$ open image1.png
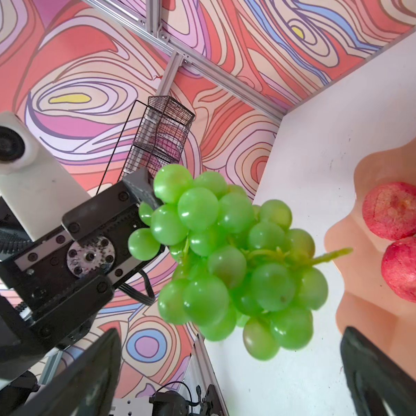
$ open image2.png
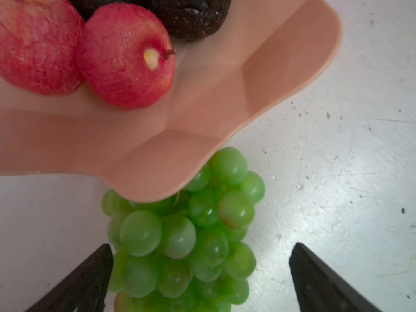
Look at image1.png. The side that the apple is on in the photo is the right.
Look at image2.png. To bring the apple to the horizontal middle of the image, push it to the right.
